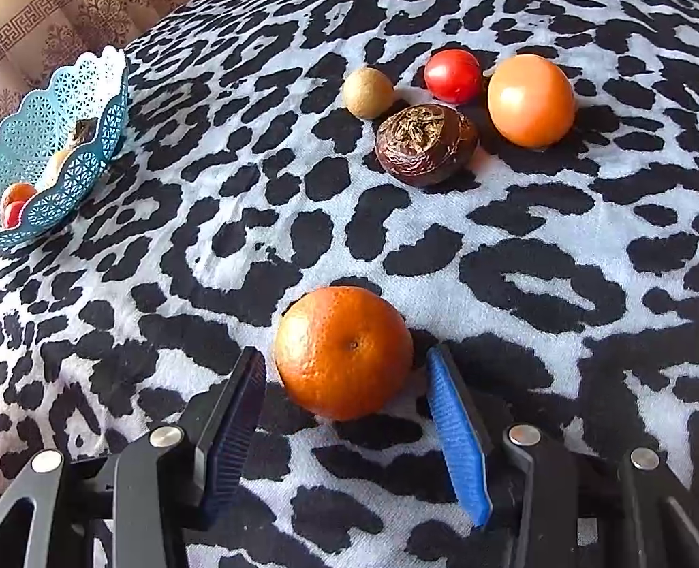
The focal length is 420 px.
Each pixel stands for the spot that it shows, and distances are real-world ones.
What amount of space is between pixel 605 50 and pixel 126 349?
0.285 meters

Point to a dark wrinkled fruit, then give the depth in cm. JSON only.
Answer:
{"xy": [424, 144], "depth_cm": 15.3}

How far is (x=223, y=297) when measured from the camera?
0.565ft

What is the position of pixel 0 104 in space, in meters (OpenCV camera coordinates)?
(-0.622, -0.301, 0.497)

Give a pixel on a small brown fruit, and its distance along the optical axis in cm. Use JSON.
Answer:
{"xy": [368, 91], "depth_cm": 18.7}

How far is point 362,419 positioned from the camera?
0.412ft

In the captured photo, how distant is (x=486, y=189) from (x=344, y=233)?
2.34 inches

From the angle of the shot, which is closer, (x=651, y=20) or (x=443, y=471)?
(x=443, y=471)

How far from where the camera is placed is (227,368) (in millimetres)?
151

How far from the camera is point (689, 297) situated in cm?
10.6

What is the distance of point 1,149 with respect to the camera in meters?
0.300

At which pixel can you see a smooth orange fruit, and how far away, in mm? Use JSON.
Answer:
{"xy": [531, 100], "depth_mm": 137}

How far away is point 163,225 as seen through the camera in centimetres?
21.4

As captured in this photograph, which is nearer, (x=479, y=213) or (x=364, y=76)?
(x=479, y=213)

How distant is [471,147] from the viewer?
158mm

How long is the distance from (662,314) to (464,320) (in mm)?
68

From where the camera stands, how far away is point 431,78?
7.08 inches

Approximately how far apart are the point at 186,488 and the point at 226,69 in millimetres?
317

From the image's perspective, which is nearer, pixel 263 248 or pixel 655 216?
pixel 655 216

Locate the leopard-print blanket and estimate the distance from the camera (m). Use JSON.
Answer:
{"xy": [655, 235], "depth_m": 0.120}

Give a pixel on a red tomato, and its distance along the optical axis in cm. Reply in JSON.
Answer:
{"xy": [454, 75], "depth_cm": 17.2}

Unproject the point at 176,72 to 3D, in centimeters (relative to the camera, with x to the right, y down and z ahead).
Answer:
(-15.9, -19.1, 32.5)

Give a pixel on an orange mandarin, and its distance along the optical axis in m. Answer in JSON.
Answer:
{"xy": [343, 353], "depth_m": 0.105}
